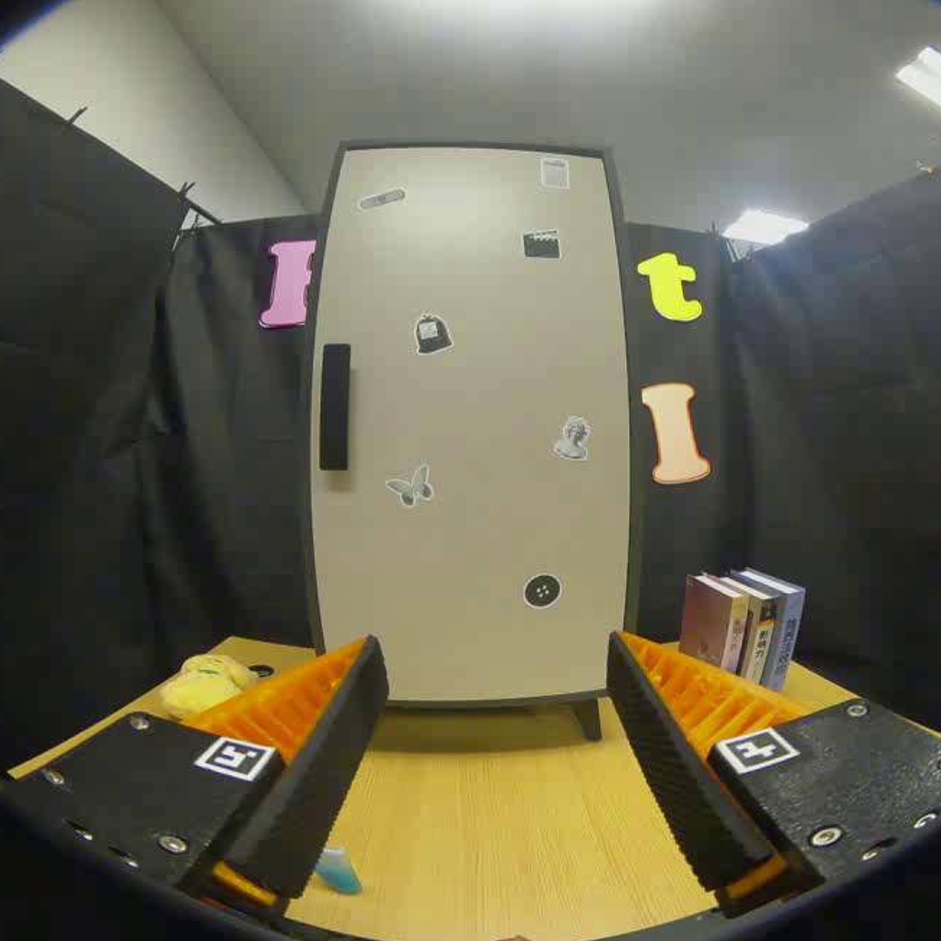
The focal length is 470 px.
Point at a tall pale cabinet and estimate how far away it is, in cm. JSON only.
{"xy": [472, 425], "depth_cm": 47.8}
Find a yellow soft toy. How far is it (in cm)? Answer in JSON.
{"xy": [205, 684], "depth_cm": 50.1}
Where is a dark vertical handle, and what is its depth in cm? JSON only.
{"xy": [335, 407], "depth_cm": 45.4}
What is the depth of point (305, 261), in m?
1.278
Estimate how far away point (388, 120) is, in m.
1.998
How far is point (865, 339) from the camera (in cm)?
84.1
